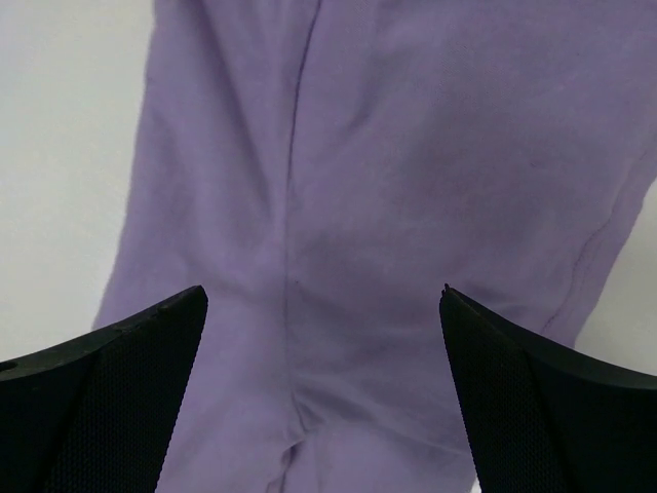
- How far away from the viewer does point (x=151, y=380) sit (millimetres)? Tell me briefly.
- Maybe 106 mm.
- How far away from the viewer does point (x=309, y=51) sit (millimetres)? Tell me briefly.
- Maybe 182 mm.
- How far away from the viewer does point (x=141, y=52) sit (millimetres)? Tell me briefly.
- Maybe 195 mm.
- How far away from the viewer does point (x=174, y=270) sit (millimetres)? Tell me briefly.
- Maybe 207 mm.
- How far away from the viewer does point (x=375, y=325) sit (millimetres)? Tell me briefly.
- Maybe 182 mm.
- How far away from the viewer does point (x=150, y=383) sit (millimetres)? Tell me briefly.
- Maybe 106 mm.
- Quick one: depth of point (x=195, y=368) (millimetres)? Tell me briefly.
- Maybe 205 mm.
